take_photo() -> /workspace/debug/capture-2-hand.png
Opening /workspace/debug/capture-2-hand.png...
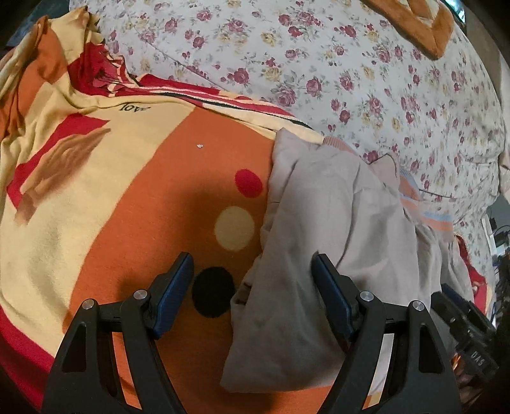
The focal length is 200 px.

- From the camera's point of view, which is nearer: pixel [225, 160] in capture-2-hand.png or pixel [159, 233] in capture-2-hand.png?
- Pixel [159, 233] in capture-2-hand.png, it seems.
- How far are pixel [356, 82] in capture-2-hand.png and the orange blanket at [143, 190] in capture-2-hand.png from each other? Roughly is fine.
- Roughly 33cm.
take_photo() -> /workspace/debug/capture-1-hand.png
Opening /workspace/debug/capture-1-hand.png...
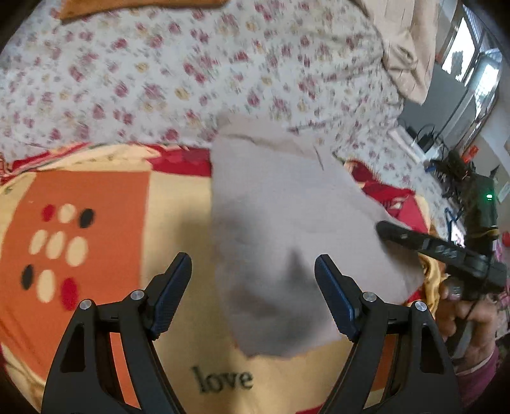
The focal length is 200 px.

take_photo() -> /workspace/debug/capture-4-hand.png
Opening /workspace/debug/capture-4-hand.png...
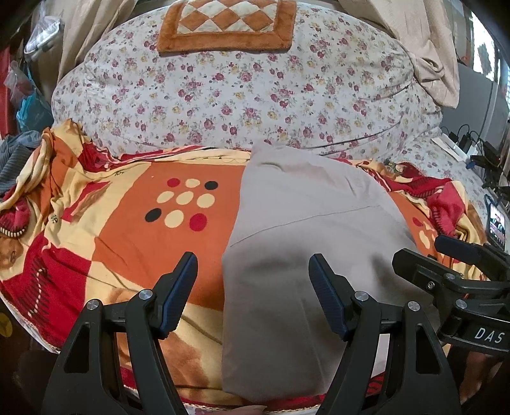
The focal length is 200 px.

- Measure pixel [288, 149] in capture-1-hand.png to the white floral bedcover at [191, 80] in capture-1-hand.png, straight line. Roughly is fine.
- That's roughly 22cm.
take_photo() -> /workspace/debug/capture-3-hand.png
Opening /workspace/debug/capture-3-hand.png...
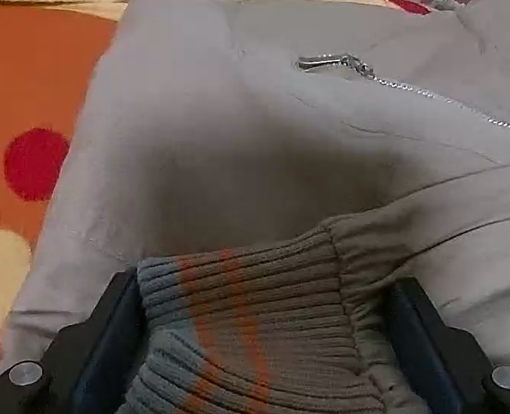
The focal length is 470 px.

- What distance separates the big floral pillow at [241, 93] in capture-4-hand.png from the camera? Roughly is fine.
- It's roughly 46cm from the lens.
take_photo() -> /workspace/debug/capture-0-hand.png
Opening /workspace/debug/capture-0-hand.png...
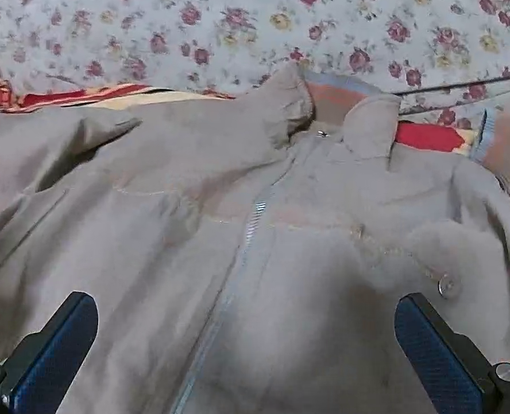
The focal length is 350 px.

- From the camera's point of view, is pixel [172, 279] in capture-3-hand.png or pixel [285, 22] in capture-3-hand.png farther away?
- It's pixel [285, 22] in capture-3-hand.png.
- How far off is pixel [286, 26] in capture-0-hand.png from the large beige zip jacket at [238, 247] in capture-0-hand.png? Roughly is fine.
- Straight line: 29cm.
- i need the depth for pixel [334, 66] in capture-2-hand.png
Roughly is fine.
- Estimated at 23cm.
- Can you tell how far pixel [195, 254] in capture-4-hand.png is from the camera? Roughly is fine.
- Depth: 24cm.
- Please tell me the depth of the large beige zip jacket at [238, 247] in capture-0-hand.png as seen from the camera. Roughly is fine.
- Around 23cm.
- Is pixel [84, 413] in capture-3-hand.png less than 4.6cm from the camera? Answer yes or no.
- no
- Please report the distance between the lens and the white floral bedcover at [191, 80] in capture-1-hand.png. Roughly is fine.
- 30cm.
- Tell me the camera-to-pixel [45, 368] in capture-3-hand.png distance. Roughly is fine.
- Its depth is about 8cm.
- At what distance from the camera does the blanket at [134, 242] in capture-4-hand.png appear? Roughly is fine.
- Maybe 24cm.
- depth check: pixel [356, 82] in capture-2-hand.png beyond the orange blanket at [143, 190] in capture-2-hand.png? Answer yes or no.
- yes
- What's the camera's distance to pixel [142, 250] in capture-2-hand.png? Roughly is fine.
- It's roughly 11cm from the lens.
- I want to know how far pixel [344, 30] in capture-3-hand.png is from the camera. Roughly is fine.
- It's 20cm away.
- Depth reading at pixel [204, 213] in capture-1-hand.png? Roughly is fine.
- That's 25cm.
